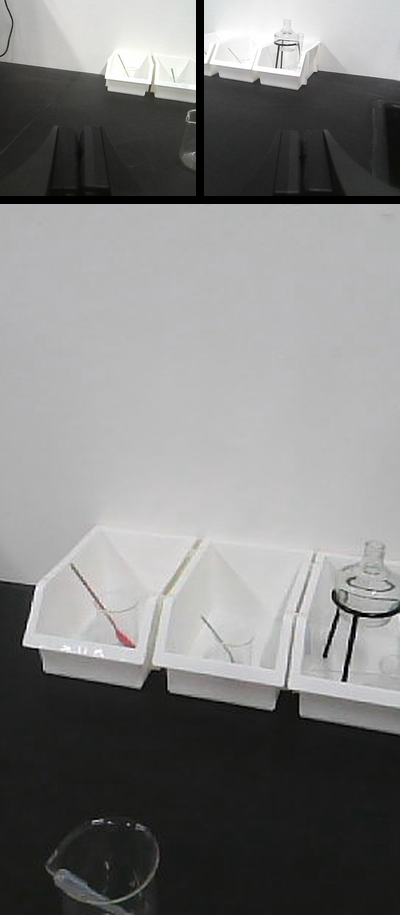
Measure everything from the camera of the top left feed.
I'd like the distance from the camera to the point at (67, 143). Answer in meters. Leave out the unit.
0.099
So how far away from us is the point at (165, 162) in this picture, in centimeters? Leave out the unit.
40.4
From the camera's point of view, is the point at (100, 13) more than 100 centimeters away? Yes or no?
No.
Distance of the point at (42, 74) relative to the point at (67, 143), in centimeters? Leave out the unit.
79.7
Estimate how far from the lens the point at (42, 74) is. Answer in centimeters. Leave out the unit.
85.4
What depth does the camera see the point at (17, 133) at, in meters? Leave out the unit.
0.445
